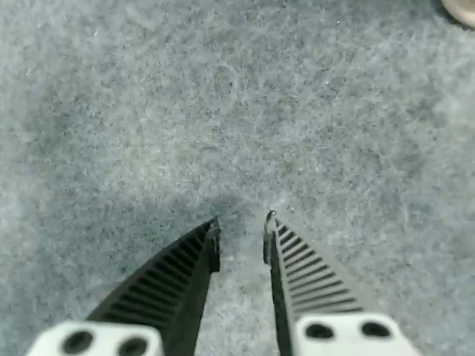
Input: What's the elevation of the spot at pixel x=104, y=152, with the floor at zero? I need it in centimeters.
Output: Roughly 0.0 cm.
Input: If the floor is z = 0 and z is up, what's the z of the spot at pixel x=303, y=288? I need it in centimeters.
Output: Roughly 5.8 cm.
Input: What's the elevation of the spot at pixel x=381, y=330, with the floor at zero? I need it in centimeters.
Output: Roughly 6.9 cm.
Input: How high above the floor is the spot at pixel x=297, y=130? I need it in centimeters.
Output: Roughly 0.0 cm.
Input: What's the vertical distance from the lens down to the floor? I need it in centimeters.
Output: Roughly 14.6 cm.
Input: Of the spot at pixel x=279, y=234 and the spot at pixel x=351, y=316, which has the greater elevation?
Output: The spot at pixel x=351, y=316.
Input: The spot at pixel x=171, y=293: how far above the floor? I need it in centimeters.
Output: Roughly 6.2 cm.
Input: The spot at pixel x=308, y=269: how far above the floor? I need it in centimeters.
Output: Roughly 5.0 cm.
